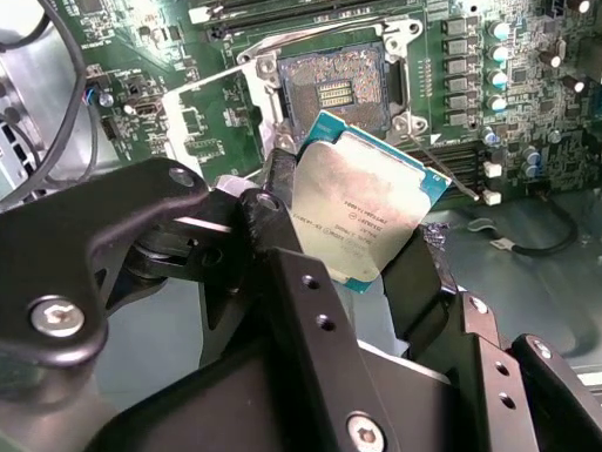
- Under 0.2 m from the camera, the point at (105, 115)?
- No.
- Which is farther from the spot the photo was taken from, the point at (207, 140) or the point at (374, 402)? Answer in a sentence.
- Of the point at (207, 140) and the point at (374, 402), the one with the larger depth is the point at (207, 140).
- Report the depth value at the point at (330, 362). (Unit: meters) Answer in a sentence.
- Along the camera's viewing axis, the point at (330, 362) is 0.072 m out.
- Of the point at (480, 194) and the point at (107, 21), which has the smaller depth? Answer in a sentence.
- Comparing how far the point at (480, 194) and the point at (107, 21) are from the camera, the nearer is the point at (107, 21).
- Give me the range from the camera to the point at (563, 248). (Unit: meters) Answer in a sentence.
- The photo places the point at (563, 248) at a depth of 0.260 m.
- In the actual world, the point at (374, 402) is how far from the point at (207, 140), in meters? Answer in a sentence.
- The distance separating the point at (374, 402) and the point at (207, 140) is roughly 0.247 m.
